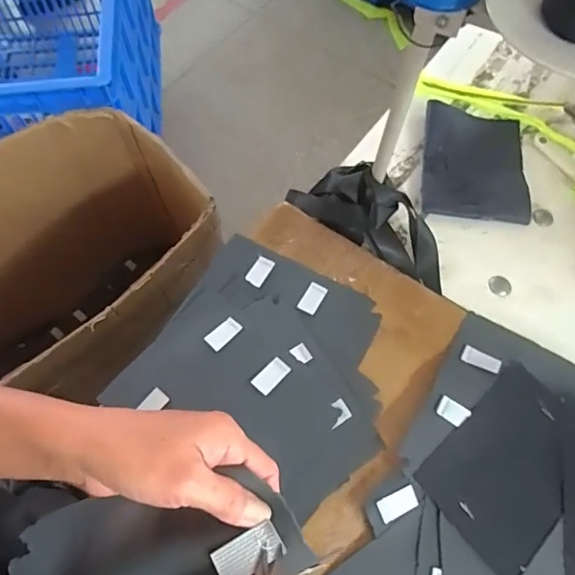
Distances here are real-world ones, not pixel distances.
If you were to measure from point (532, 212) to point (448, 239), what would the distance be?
118mm

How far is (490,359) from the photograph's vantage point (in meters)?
0.50

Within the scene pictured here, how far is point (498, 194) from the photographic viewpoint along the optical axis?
23.89 inches

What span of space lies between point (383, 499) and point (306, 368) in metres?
0.14

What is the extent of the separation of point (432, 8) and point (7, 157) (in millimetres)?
846

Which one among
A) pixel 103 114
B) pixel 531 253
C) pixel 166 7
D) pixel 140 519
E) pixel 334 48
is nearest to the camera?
pixel 140 519

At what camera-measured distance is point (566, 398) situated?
0.49m

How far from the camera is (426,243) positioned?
56.5 cm

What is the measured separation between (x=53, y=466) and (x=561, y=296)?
0.54m

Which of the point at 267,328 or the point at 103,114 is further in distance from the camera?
the point at 103,114

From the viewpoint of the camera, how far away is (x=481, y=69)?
2.343ft

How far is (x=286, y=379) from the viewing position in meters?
0.48

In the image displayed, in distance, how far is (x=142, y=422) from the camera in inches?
10.05

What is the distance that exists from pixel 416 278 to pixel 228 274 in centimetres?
21.6

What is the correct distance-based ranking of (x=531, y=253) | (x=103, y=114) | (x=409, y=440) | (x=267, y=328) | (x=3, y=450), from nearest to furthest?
(x=3, y=450)
(x=409, y=440)
(x=267, y=328)
(x=531, y=253)
(x=103, y=114)

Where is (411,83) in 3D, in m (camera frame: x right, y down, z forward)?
(0.110, -0.181, 0.429)

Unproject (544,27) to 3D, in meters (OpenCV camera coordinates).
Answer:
(0.169, -0.171, 0.317)

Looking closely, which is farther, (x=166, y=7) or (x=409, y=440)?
(x=166, y=7)

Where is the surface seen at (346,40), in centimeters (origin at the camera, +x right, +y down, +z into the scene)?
(21.9, -91.6, 179.4)

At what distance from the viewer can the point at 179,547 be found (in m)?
0.27

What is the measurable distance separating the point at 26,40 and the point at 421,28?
6.982 feet

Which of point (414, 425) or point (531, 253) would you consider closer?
point (414, 425)

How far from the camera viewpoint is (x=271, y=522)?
0.865 ft
